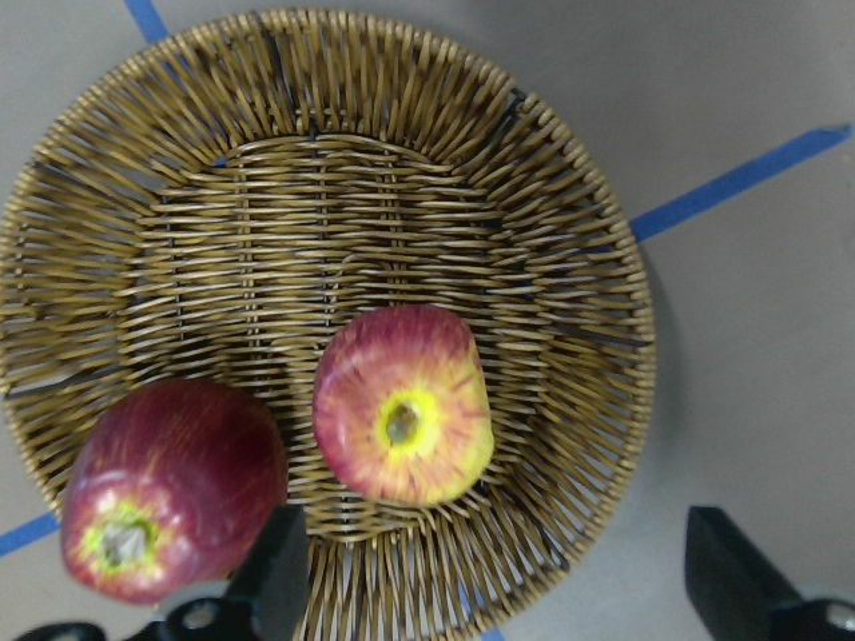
**So how far away from us is the apple @ (398, 403) in this picture (m)? Round it.**
0.22 meters

**What gripper opening do I need for the apple @ (398, 403) (m)? Round it.**
0.06 meters

